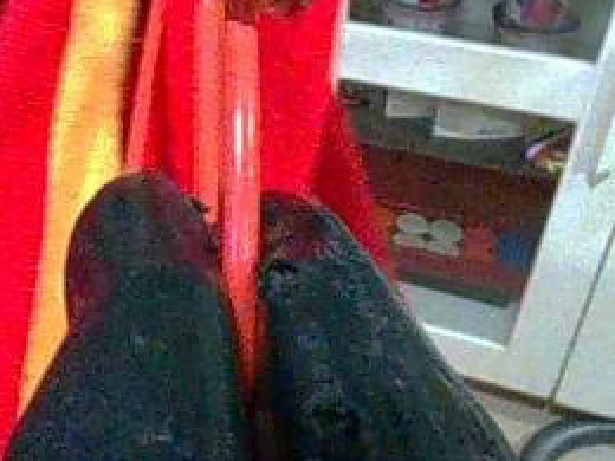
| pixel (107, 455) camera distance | 2.4 in |
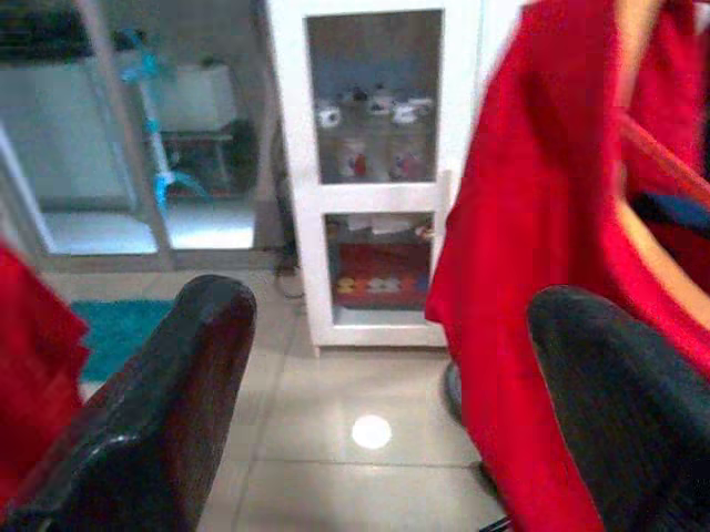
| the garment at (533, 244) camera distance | 9.7 in |
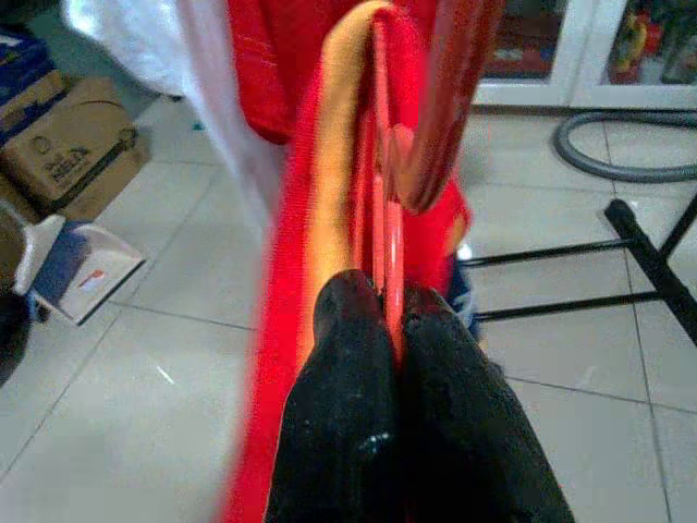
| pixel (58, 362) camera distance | 37.1 in |
